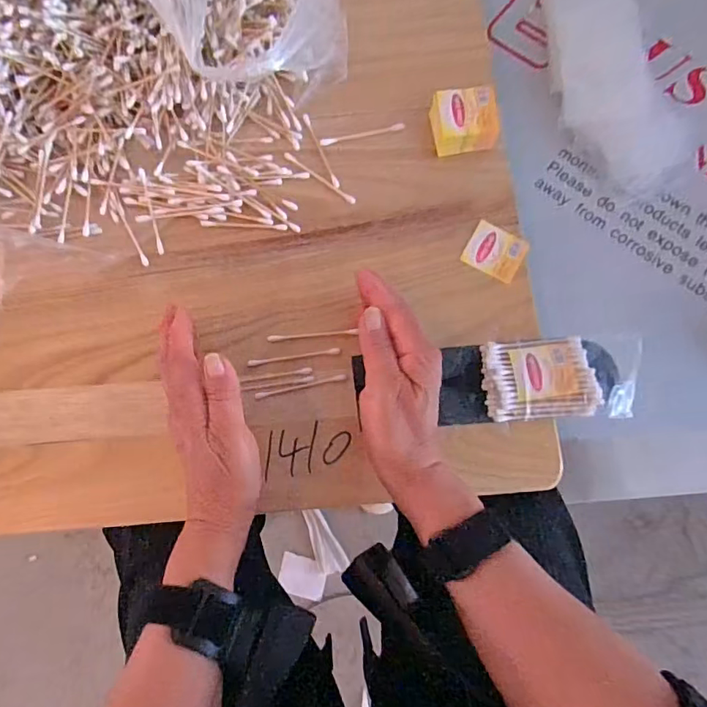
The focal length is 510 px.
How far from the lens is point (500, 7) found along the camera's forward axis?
547 millimetres

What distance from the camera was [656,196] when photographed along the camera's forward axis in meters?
0.512

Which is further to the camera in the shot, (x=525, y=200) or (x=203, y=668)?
(x=525, y=200)

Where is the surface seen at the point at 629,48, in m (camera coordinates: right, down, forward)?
(0.246, -0.275, 0.525)

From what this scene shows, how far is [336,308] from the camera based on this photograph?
1.329 feet

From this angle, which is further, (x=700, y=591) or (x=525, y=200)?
(x=700, y=591)

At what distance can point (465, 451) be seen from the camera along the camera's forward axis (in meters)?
0.388

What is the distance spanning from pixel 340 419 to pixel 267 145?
0.236 m

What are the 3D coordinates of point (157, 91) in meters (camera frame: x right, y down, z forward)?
(-0.154, -0.202, 0.393)

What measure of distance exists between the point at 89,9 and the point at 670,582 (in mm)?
1094

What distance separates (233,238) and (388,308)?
15.3 centimetres

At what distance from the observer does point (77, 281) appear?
15.29 inches

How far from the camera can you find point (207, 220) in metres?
0.411

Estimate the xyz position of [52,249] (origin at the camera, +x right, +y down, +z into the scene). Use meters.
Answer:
(-0.243, -0.084, 0.388)

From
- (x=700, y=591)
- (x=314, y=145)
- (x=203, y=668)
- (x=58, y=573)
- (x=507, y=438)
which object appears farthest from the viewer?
(x=700, y=591)

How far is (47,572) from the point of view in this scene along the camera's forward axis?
0.795 meters

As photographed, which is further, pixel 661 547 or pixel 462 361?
pixel 661 547

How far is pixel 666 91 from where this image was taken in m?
0.534

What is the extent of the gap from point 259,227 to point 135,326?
5.05 inches

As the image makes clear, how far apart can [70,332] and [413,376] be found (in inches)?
10.74

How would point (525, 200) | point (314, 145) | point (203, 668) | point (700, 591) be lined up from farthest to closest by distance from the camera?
point (700, 591), point (525, 200), point (314, 145), point (203, 668)

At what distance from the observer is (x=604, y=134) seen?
0.509m

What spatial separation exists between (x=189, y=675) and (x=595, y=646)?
21.1 centimetres
